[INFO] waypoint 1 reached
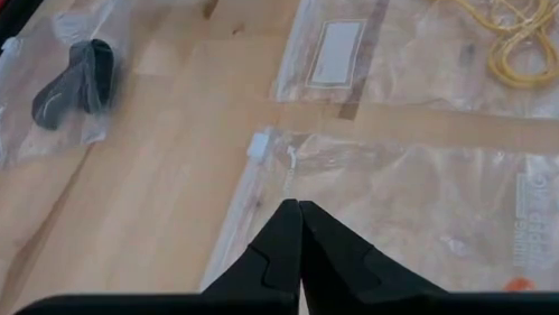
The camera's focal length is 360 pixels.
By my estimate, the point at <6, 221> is 9.6 inches from the camera.
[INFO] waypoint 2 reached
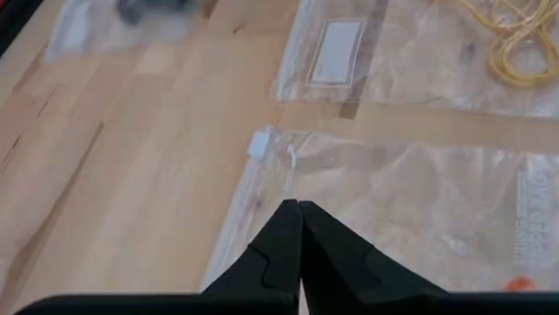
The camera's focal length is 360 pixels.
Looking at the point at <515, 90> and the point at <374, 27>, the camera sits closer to the point at <515, 90>.
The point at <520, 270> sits 5.9 inches from the camera.
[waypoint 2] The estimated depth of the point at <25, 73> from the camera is 12.6 inches.
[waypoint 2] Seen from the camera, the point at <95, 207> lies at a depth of 8.9 inches.
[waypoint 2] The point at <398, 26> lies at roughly 8.8 inches from the camera.
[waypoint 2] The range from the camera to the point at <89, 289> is 7.9 inches.
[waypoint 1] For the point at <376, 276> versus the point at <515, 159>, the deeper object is the point at <515, 159>.
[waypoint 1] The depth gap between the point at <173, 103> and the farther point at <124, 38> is 2.0 inches.
